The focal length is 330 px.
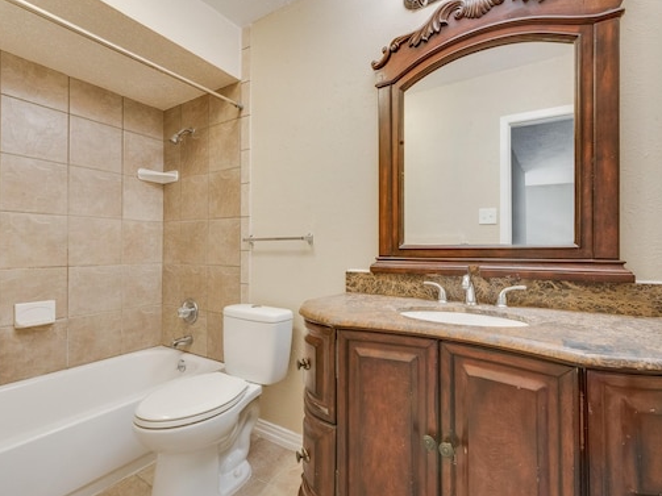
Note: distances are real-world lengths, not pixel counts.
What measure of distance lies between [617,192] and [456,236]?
496 millimetres

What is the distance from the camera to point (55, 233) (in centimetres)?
183

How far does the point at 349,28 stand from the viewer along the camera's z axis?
1.58 meters

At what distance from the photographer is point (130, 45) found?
5.29 ft

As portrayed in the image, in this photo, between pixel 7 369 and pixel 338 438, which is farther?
pixel 7 369

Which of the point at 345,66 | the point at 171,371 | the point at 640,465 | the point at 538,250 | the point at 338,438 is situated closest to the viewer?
the point at 640,465

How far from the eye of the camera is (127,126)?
2.16m

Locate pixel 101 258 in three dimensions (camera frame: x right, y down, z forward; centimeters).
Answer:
(-145, 7, 203)

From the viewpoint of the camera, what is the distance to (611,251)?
41.6 inches

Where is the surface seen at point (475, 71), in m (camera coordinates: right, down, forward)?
(0.56, -0.68, 1.30)

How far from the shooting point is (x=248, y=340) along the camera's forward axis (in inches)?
64.1

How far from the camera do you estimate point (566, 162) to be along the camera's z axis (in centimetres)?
114

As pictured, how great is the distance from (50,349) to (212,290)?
35.9 inches

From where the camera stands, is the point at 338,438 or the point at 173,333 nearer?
the point at 338,438

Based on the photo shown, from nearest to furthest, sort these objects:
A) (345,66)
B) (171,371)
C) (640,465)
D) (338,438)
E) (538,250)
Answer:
(640,465)
(338,438)
(538,250)
(345,66)
(171,371)

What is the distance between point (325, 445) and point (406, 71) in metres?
1.45

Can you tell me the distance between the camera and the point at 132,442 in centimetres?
154

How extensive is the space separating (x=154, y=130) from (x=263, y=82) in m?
0.99

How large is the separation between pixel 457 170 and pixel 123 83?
2003 millimetres

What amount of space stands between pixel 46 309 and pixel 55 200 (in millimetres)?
616

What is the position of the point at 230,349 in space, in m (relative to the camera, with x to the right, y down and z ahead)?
(-0.52, 0.52, 1.67)

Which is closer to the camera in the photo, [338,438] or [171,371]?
[338,438]

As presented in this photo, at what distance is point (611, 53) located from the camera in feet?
3.51
